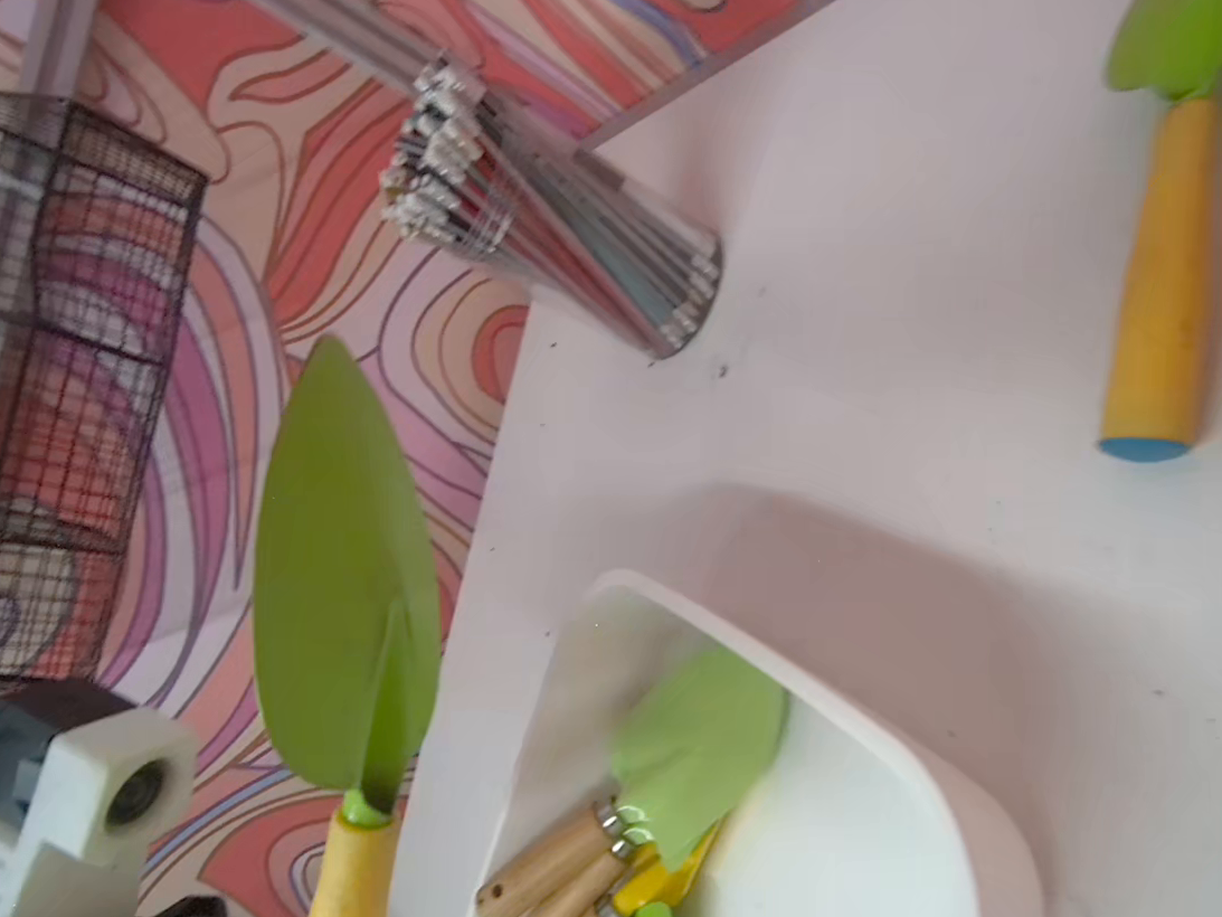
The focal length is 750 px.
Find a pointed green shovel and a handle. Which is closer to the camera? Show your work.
Pointed green shovel: pixel (347, 588), depth ≈ 19.1 cm
Handle: pixel (1159, 359), depth ≈ 23.0 cm
Comparison: 19.1 < 23.0
Closer: pointed green shovel
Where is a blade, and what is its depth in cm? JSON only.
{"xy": [697, 741], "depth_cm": 36.1}
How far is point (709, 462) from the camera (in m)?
0.44
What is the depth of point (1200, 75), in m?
0.24
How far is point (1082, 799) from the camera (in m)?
0.24
